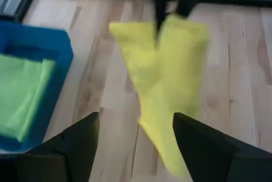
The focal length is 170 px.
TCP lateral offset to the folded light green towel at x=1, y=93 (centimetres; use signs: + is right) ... -25
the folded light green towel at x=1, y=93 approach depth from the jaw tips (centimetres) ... 21
